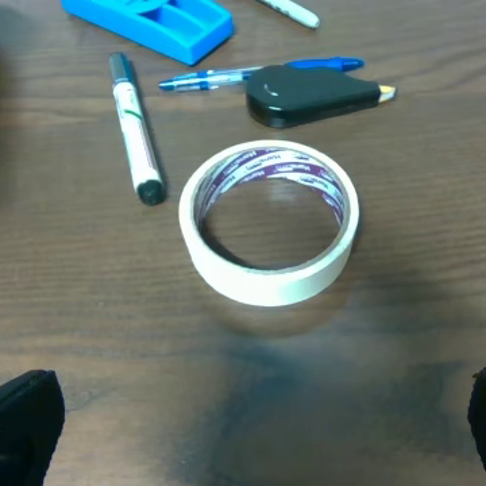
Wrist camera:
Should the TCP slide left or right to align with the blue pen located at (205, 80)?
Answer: Left for the blue pen located at (205, 80).
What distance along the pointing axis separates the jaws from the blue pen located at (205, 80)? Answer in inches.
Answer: The blue pen located at (205, 80): 9.8in.
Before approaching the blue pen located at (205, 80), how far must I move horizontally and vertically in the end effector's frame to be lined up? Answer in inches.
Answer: Move 1.6in to the left and 1.8in up.
